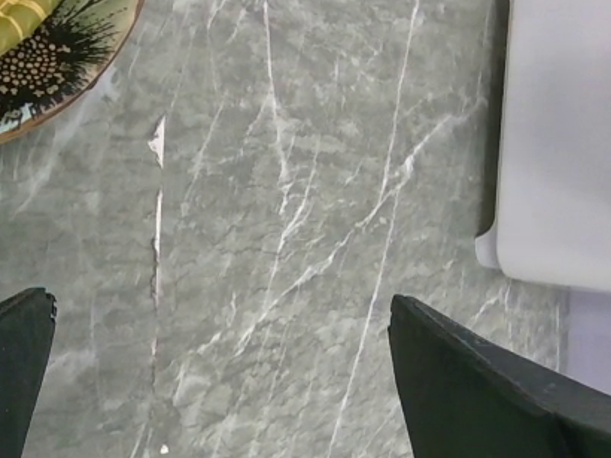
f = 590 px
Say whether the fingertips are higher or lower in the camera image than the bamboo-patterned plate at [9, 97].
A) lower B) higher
A) lower
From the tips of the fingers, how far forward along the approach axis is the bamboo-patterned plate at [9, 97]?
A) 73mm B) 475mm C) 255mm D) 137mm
A) 73mm
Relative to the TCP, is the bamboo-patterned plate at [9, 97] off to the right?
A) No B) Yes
A) No
